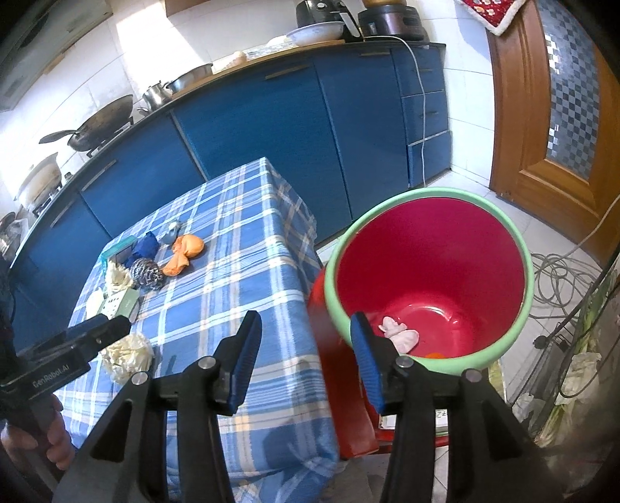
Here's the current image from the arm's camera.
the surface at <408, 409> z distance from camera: 5.4 centimetres
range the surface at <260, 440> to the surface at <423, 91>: 127.3 centimetres
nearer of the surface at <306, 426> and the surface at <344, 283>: the surface at <306, 426>
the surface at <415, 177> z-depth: 109.1 centimetres
